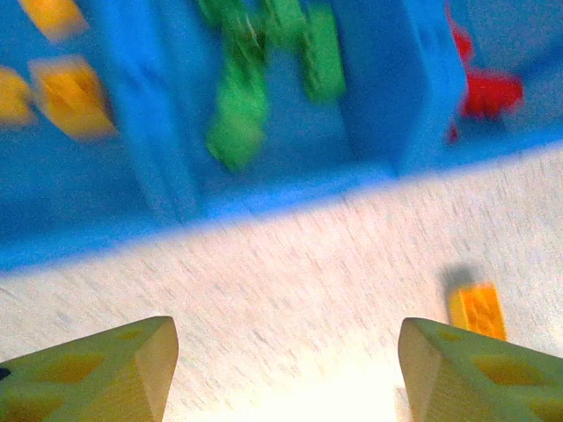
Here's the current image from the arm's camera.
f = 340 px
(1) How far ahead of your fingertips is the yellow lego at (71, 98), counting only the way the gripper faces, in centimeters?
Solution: 15.5
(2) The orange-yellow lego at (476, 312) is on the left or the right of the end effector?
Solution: right
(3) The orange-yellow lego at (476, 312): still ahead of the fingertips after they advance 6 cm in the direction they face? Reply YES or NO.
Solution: YES
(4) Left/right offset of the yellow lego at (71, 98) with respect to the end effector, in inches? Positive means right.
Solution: -5.4
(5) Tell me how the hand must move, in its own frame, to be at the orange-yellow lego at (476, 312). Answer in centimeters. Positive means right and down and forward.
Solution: [14.6, 11.5, 13.2]
